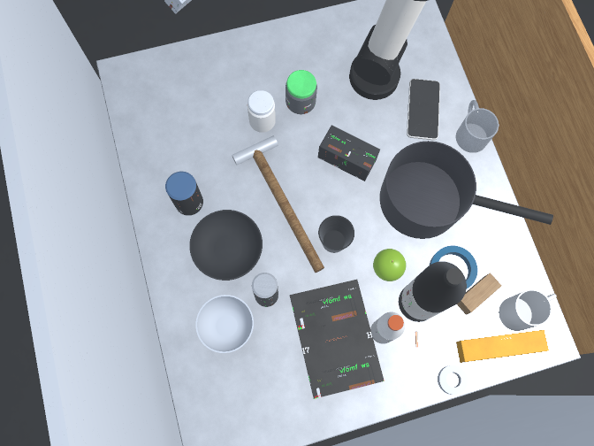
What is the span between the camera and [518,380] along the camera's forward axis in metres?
2.03

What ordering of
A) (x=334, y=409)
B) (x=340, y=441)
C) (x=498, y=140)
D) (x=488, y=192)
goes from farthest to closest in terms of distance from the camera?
(x=340, y=441) → (x=498, y=140) → (x=488, y=192) → (x=334, y=409)

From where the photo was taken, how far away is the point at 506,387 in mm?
2024

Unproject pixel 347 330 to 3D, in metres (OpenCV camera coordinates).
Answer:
(0.112, 0.237, 1.311)

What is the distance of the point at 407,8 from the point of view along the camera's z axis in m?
1.15

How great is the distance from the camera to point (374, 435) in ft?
6.14

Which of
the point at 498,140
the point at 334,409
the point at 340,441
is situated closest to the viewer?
the point at 334,409

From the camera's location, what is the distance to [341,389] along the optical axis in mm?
1276

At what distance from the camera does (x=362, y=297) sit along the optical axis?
1346 mm

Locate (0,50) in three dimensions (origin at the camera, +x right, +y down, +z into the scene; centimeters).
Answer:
(-41.4, -24.0, 84.1)

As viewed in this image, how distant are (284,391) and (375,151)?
0.57 m

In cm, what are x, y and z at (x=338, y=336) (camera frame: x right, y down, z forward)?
(9.0, 24.9, 130.7)

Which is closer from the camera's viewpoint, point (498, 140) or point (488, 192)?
point (488, 192)

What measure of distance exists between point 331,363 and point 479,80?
0.93 meters

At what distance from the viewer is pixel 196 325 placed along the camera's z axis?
127.7 cm

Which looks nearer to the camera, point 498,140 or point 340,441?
point 498,140

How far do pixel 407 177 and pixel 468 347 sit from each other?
0.42m

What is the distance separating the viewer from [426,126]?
1457 mm

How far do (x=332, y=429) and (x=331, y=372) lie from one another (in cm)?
11.7

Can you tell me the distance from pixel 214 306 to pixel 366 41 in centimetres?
69.8

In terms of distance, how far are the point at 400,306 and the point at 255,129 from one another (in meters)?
0.54

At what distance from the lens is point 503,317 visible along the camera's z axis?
1315mm
